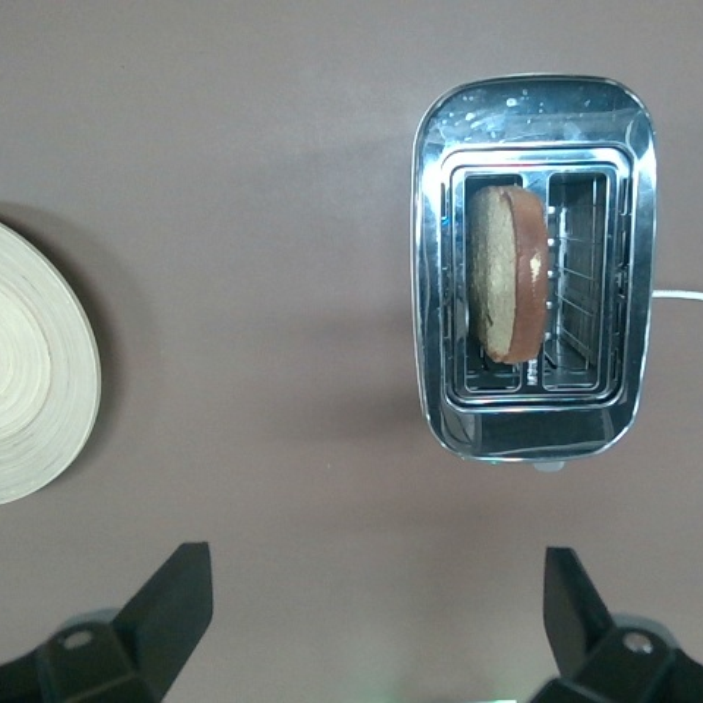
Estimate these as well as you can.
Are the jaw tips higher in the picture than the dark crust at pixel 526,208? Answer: No.
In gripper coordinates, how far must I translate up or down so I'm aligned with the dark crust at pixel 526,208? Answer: Move the gripper 12.1cm up.
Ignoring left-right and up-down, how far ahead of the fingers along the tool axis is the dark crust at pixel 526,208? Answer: About 16.1cm, forward only.
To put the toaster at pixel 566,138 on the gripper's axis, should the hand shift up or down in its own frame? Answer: You'd move up.
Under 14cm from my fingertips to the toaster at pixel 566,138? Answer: No.
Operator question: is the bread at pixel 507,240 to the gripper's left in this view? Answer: No.
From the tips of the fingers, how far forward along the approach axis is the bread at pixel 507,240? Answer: Approx. 17.1cm.
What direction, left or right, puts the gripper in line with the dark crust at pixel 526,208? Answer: Right, judging by the image.
